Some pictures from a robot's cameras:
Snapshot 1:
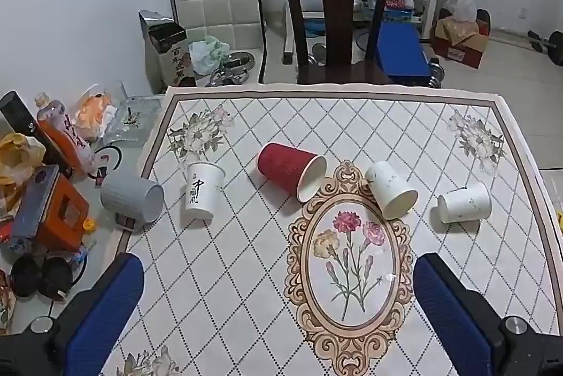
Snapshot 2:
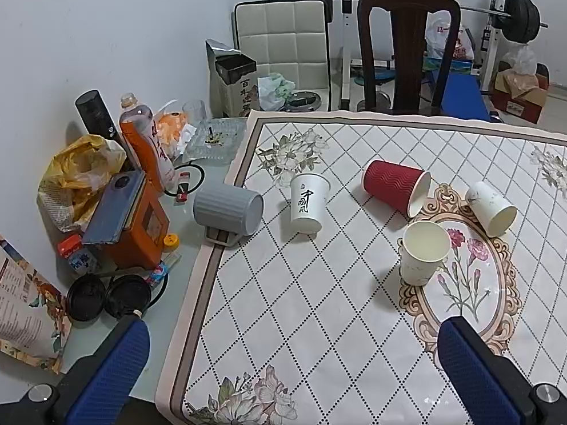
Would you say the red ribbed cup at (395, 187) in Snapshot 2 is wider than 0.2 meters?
No
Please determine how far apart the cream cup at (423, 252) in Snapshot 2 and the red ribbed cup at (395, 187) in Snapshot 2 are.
0.156 meters
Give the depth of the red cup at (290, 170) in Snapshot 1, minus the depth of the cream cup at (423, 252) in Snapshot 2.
0.089 meters
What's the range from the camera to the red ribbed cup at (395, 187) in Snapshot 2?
0.596 meters
